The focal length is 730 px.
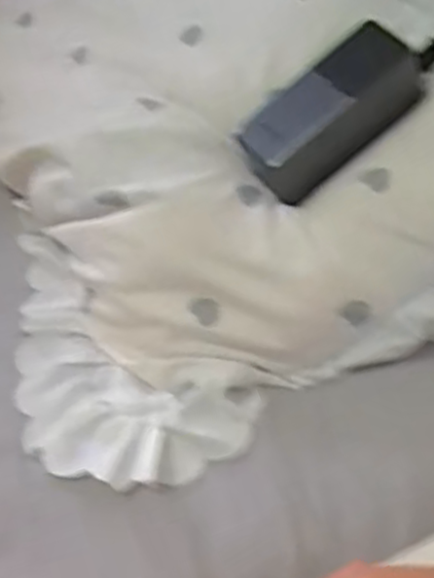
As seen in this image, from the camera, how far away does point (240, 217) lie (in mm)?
521

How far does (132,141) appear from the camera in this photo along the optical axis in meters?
0.578

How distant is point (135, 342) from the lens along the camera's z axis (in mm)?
526

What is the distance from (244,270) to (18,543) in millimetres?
223

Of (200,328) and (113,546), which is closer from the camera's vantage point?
(113,546)

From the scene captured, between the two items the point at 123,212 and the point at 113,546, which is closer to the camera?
the point at 113,546

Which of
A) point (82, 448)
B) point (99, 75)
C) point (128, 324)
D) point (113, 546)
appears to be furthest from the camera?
point (99, 75)

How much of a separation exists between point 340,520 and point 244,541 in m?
0.060

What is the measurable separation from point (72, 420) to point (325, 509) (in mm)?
178

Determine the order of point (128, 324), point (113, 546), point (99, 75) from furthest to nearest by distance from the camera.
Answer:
point (99, 75) > point (128, 324) > point (113, 546)

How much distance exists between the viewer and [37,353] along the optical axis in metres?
0.543

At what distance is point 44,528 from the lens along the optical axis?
44.3cm

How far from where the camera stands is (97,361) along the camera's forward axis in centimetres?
53.3

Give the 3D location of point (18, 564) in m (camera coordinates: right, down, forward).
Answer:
(-0.114, 0.161, 0.428)

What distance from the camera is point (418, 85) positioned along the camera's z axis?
0.525 meters

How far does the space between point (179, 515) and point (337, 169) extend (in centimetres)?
26.9

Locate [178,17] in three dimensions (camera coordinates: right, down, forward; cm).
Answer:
(-3.0, -23.4, 68.6)

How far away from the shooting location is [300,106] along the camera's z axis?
20.77 inches

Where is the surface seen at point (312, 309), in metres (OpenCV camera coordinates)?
(0.066, 0.015, 0.499)

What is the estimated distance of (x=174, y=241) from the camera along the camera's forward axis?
522 mm

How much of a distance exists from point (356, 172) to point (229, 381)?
0.172 metres

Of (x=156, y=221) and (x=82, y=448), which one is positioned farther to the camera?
(x=156, y=221)

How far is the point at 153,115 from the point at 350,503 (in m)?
0.331
